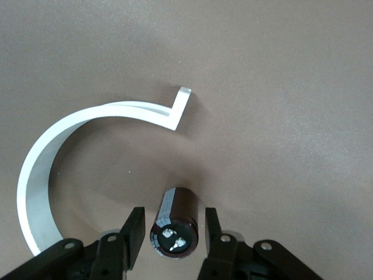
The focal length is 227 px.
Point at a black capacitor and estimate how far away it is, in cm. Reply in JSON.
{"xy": [175, 221], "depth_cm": 13.2}
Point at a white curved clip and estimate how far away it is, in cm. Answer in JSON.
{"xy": [44, 168], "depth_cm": 16.8}
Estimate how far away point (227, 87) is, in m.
0.16
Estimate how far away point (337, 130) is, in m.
0.16
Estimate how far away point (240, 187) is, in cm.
17.5
